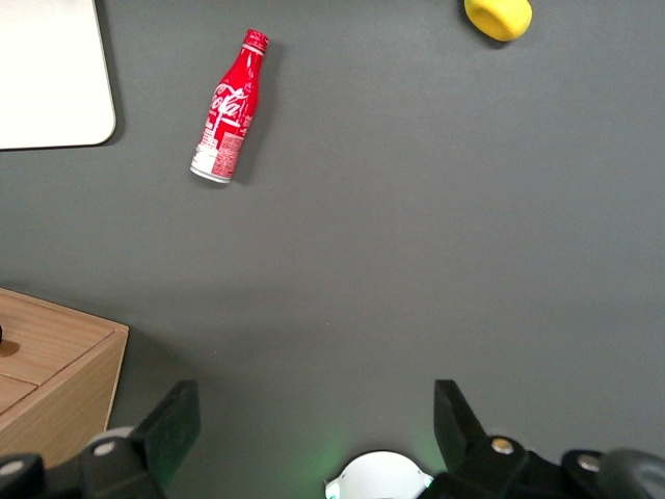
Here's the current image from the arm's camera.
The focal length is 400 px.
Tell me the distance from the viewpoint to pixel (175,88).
526 mm
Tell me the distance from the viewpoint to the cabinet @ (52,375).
451 mm
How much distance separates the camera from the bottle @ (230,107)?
478 mm
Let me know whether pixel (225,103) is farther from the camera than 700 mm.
no
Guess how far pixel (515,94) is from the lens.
529 mm
